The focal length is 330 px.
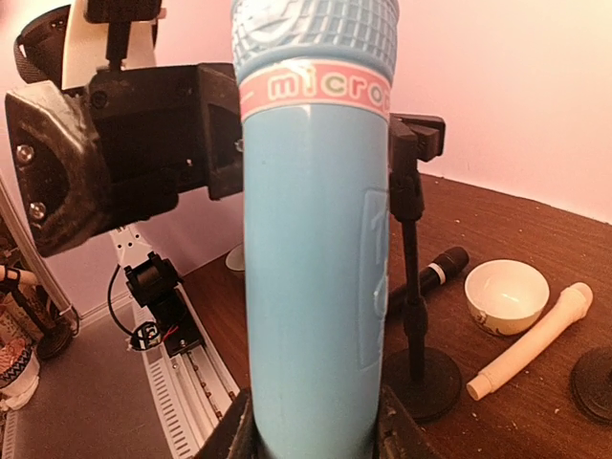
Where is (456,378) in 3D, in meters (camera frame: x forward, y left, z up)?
(0.329, -0.172, -0.178)

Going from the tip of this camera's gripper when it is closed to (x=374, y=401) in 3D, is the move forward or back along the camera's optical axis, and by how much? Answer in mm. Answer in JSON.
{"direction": "back", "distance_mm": 22}

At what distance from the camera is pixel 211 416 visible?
37.1 cm

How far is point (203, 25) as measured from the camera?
0.63m

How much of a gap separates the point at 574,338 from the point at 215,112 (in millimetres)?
482

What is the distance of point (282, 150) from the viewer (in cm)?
6.1

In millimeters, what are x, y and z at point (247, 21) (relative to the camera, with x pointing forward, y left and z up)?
(61, 14, 45)

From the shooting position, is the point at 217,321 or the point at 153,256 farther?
the point at 217,321

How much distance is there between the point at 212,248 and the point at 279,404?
2.554 ft

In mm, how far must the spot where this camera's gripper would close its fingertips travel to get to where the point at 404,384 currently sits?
302

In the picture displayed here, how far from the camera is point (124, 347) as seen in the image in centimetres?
52.5

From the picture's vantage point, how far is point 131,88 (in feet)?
0.37

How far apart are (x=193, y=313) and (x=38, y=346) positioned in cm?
42.9

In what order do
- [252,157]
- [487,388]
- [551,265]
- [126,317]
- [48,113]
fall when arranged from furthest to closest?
[126,317]
[551,265]
[487,388]
[48,113]
[252,157]

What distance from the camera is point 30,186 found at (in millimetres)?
97

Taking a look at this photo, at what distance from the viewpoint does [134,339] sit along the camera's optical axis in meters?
0.54

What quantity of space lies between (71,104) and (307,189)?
11.2 centimetres

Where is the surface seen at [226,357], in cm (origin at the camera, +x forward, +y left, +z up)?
(46.9, 13.3, -20.3)

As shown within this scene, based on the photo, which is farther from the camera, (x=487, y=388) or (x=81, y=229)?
(x=487, y=388)

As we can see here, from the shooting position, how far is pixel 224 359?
466mm

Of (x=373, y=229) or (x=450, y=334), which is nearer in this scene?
(x=373, y=229)

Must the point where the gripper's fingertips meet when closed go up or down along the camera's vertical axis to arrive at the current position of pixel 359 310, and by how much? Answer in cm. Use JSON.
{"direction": "up", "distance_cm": 3.8}

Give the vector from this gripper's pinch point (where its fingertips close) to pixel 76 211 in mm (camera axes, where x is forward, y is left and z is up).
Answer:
(17, 97, 61)

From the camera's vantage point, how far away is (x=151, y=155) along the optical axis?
128 mm

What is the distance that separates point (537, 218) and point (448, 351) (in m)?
0.39

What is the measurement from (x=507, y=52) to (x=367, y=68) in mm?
729

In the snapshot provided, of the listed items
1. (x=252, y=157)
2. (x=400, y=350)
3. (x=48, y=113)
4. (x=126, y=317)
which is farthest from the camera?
(x=126, y=317)
